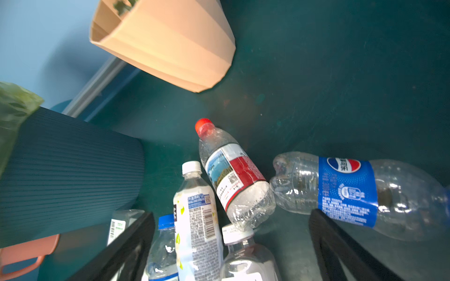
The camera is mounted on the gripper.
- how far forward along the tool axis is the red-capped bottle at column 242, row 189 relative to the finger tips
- 66 mm
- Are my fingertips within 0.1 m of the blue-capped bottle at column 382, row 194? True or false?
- False
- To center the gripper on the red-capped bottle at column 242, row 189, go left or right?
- Right
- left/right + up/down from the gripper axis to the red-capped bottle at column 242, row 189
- Right by 20 mm, then down by 45 mm
